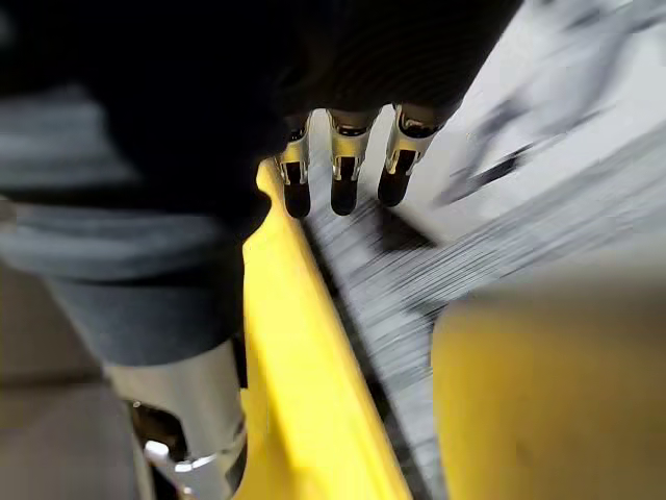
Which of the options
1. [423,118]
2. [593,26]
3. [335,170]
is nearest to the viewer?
[423,118]

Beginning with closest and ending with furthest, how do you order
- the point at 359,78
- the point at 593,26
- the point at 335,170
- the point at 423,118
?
the point at 359,78
the point at 423,118
the point at 335,170
the point at 593,26

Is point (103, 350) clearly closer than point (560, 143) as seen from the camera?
Yes

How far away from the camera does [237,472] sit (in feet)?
0.293

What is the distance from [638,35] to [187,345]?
0.458 metres

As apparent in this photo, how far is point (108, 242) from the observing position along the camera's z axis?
0.051 meters

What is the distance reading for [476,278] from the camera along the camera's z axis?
555 mm

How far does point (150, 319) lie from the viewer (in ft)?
0.195

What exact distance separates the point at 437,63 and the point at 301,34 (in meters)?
0.030

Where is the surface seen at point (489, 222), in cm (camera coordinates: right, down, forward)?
(28.6, -7.3, 54.6)

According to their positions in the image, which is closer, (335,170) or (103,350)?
(103,350)

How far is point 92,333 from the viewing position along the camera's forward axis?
0.060 meters

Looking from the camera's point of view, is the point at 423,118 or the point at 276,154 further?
the point at 423,118

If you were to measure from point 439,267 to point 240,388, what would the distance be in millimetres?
567

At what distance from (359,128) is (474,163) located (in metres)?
0.311

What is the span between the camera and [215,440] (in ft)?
0.255

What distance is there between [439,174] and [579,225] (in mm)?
269

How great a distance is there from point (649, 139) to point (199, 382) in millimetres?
624

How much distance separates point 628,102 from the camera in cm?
38.1

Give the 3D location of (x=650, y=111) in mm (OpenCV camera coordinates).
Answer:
(452, -211, 420)

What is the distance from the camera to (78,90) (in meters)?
0.040

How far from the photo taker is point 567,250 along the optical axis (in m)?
0.483

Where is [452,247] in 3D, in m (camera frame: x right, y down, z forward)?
(0.235, -0.031, 0.580)
